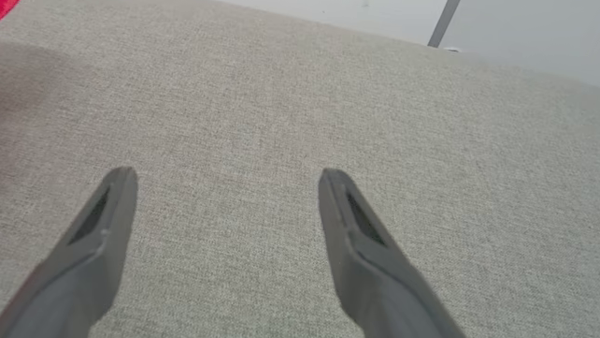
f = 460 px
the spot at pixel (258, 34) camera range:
35.5 centimeters
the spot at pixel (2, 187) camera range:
19.1 centimeters
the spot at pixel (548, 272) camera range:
24.9 centimeters
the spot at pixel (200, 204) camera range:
21.5 centimeters
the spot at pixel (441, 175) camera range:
27.9 centimeters
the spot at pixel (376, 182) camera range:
25.9 centimeters
